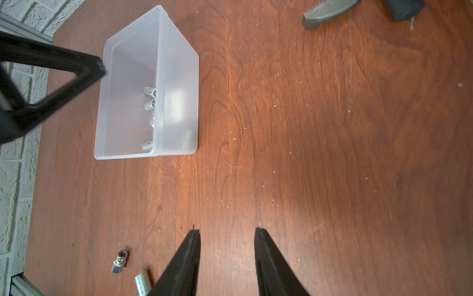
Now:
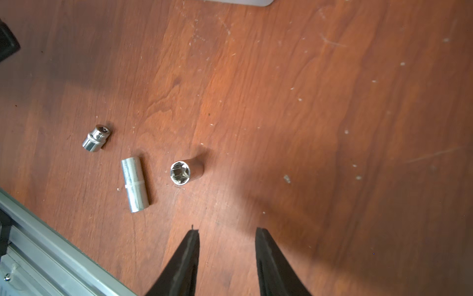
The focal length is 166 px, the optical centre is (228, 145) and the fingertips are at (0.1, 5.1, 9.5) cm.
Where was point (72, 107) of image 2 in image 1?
[104, 238]
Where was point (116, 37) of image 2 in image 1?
[123, 185]
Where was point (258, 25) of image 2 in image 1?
[194, 163]
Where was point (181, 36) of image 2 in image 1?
[157, 178]
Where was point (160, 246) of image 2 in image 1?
out of view
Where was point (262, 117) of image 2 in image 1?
[211, 223]
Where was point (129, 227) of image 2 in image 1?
out of view
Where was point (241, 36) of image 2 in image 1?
[187, 171]
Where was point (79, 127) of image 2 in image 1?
[110, 253]
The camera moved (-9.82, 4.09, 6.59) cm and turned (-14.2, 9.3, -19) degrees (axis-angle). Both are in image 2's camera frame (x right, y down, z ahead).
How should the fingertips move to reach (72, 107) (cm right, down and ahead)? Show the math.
Match in image 1: (104, 238)
Lens distortion: small, but non-square pixels can throw off triangulation
Depth: about 20.5 cm
Right of the camera: about -19.3 cm
Down from the camera: about -4.4 cm
From the fingertips = (right, down, depth) - fingertips = (-19.3, -4.4, 20.5) - (0.1, 5.1, 9.5) = (-19.4, -9.5, 11.0) cm
Between the fingers? no
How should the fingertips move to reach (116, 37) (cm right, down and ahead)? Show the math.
Match in image 1: (123, 185)
Lens distortion: small, but non-square pixels can throw off triangulation
Depth: about 18.5 cm
Right of the camera: about -12.6 cm
Down from the camera: about -11.3 cm
From the fingertips = (right, down, depth) - fingertips = (-12.6, -11.3, 18.5) - (0.1, 5.1, 9.5) = (-12.7, -16.4, 9.0) cm
Between the fingers? no
